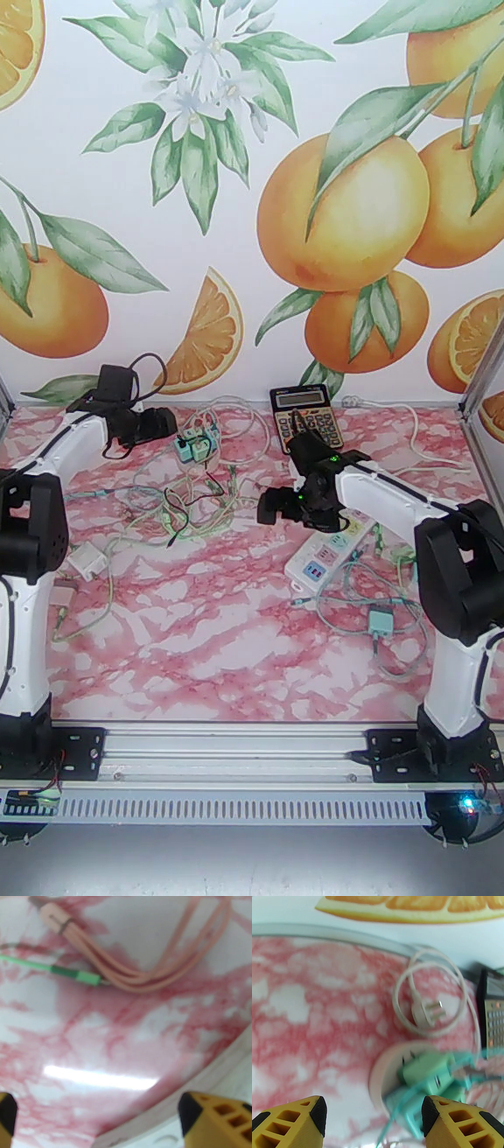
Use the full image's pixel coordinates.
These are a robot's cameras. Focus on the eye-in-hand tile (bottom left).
[request] I need the distance from the fingertips to the power strip seen at 221,1084. Measure in millimetres. Reply in plain English.
[reply] Around 76 mm, I'd say.
